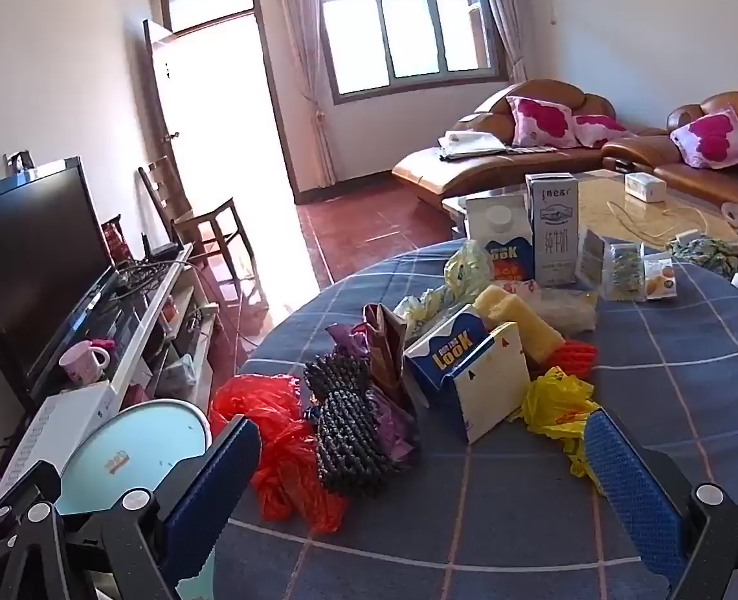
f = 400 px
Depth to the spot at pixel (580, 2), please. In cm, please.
Approximately 245 centimeters.
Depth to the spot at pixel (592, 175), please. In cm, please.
Approximately 137 centimeters.
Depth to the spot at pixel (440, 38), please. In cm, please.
Approximately 336 centimeters.
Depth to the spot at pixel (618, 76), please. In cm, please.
Approximately 245 centimeters.
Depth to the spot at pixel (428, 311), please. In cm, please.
Approximately 39 centimeters.
